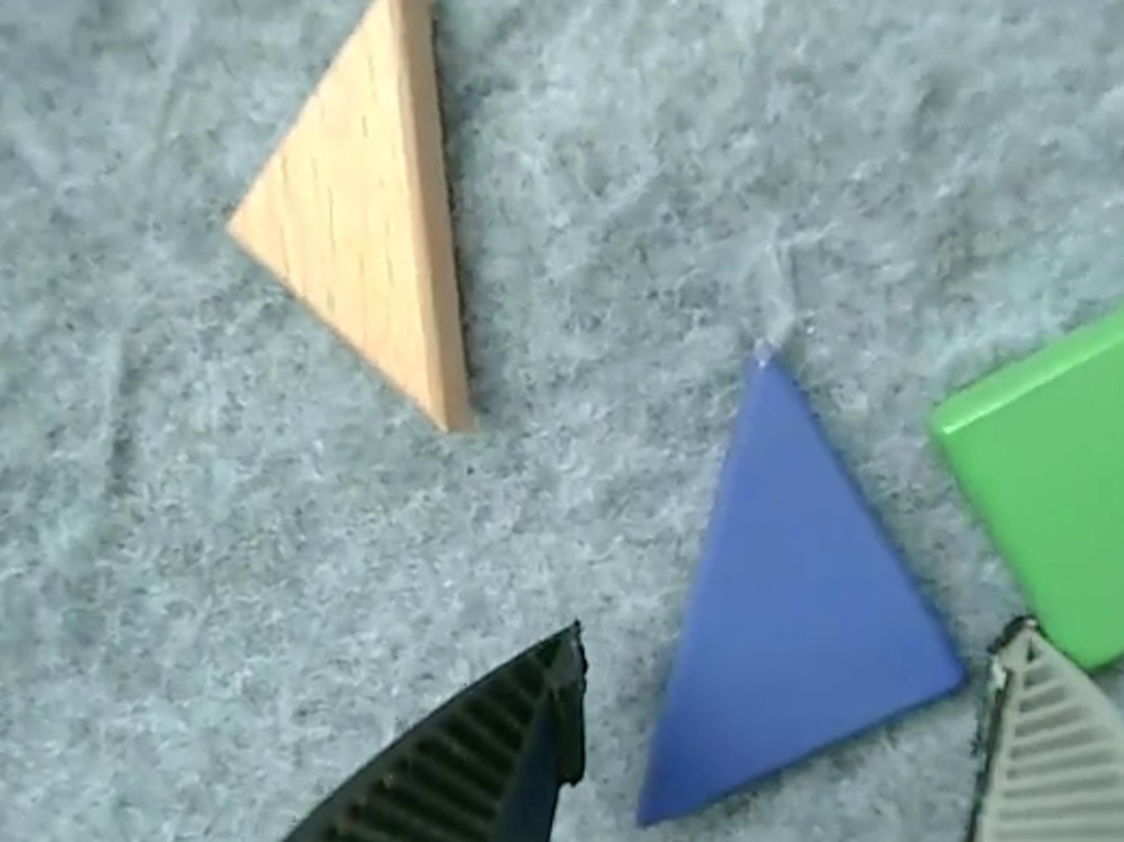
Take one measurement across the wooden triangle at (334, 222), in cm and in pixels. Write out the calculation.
Physical size ~ 2.4 cm
Edge pixels: (230, 233), (448, 212)
Apparent size = sqrt((448 - 230)**2 + (233 - 212)**2) = 219 px
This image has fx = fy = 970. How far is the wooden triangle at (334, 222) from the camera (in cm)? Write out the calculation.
Distance = focal length * physical size / apparent size = 970 * 2.4 / 219 = 10.6 cm
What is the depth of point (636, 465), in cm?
11.9
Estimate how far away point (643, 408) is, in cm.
11.6
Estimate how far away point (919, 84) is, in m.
0.100
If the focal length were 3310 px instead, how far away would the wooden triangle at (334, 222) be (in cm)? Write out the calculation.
Distance = focal length * physical size / apparent size = 3310 * 2.4 / 219 = 36.3 cm
